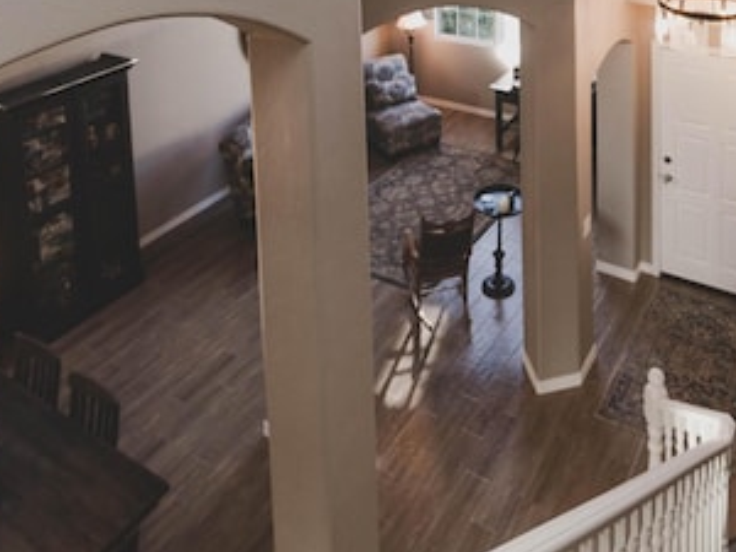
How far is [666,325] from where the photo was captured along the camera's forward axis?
8.32m

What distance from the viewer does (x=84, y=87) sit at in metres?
8.39

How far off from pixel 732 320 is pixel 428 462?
282 cm

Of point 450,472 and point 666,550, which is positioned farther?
point 450,472

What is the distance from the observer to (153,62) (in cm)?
945

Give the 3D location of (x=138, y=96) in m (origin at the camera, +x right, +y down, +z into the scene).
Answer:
(-1.78, -1.40, 9.39)

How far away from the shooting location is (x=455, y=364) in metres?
7.84

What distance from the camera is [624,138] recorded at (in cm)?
878

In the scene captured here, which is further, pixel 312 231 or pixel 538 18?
pixel 538 18

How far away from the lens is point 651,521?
3.05 meters

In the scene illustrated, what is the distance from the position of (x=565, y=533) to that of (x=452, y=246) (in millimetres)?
6008

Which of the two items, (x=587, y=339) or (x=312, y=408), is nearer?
(x=312, y=408)

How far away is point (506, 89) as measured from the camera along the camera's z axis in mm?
11148

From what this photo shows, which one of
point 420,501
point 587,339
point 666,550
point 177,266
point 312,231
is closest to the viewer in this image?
point 666,550

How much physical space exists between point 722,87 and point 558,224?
1.84 m

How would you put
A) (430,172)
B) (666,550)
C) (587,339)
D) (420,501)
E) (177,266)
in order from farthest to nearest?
(430,172)
(177,266)
(587,339)
(420,501)
(666,550)

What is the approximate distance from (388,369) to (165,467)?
1669 mm

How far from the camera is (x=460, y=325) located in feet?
27.5

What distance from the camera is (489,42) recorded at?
40.2 feet

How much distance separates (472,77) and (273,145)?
859 centimetres

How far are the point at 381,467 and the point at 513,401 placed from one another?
3.63ft

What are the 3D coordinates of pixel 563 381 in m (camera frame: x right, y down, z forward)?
(1.25, 0.68, 7.53)

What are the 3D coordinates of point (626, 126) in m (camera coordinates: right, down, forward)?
(1.92, -1.11, 8.72)
